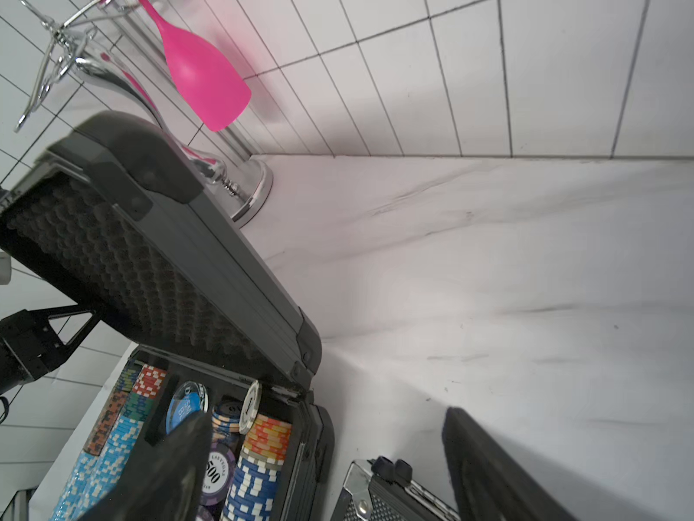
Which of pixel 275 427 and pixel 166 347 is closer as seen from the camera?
pixel 275 427

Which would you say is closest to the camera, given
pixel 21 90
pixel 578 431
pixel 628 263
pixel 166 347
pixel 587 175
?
pixel 578 431

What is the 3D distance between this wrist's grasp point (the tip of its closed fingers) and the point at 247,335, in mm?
104

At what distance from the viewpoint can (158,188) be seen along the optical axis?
0.13 metres

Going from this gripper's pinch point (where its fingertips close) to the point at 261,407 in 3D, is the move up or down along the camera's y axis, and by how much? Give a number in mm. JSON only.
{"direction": "down", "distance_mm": 61}

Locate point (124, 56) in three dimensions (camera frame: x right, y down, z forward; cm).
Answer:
(-36.8, -31.3, 45.2)

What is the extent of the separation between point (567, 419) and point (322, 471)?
17.8 cm

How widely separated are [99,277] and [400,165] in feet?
1.23

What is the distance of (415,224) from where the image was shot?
332 millimetres

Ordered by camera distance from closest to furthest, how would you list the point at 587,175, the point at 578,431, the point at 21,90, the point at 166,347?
1. the point at 578,431
2. the point at 587,175
3. the point at 166,347
4. the point at 21,90

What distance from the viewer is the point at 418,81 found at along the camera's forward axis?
303 millimetres

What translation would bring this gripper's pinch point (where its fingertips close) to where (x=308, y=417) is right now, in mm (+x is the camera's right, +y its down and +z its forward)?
(-24, 64, 131)

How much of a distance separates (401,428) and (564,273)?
0.17m

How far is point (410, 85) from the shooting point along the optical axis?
311 millimetres

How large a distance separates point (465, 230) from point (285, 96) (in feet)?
1.02

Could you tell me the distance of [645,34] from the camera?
7.92 inches

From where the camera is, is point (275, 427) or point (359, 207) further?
point (359, 207)

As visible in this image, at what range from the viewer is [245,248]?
17.5 cm

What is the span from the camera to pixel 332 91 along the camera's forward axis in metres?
0.37

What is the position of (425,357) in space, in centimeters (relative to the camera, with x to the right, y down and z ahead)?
(6.7, 7.8, 26.0)

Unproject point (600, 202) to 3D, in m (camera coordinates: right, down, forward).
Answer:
(0.208, -0.045, 0.255)

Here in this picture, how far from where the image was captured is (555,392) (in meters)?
0.21

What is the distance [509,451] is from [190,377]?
0.957 ft

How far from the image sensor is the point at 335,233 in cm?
39.0

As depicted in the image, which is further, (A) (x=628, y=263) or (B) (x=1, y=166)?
(B) (x=1, y=166)

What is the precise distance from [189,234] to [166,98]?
1.675ft

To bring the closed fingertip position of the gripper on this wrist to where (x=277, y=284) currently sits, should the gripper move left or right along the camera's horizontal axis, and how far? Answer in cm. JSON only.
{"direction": "left", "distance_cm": 4.3}
